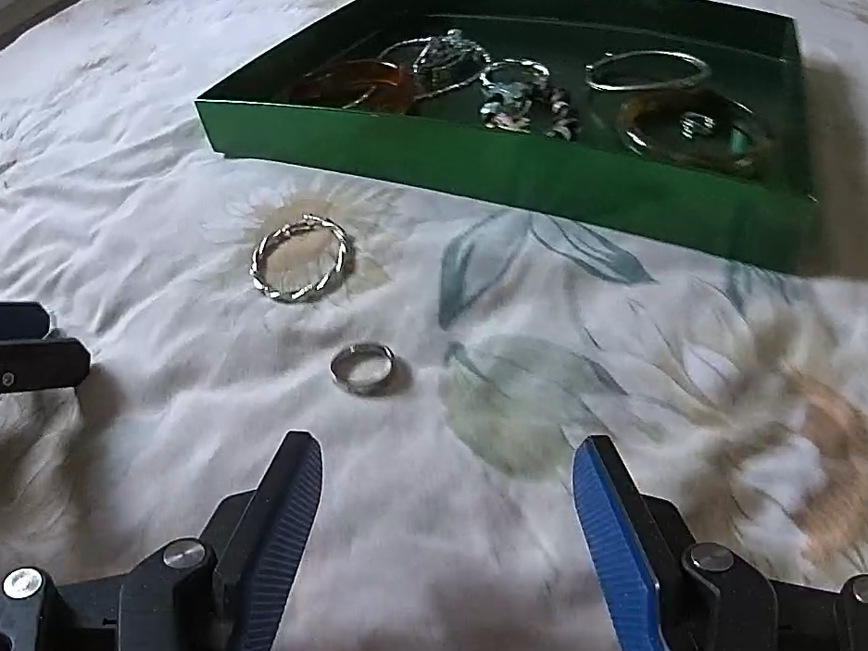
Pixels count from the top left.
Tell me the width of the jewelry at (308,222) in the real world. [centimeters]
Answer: 4.2 cm
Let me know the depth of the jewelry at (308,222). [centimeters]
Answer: 23.2 cm
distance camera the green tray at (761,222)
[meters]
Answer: 0.178 m
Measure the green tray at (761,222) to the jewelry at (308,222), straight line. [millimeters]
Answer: 176 mm
